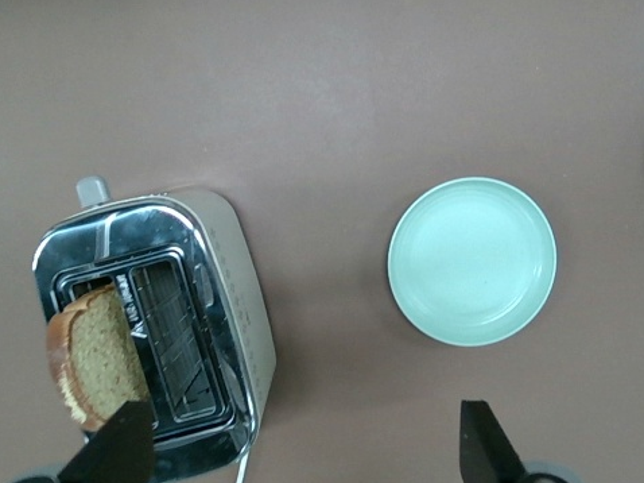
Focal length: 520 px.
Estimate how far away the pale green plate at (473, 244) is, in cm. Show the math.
True size ≈ 19.8 cm
Edge pixels: (388, 262), (555, 262)
Size in pixels = 555 - 388 = 167 px
Depth = focal length * true size / size in pixels = 520 * 19.8 / 167 = 61.7 cm
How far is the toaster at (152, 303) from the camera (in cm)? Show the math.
True size ≈ 24.8 cm
Edge pixels: (121, 199), (204, 473)
Size in pixels = sqrt((204 - 121)^2 + (473 - 199)^2) = 286 px
Depth = focal length * true size / size in pixels = 520 * 24.8 / 286 = 45.1 cm
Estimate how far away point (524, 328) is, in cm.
63.8
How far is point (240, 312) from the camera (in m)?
0.477
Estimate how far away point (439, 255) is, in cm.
62.2
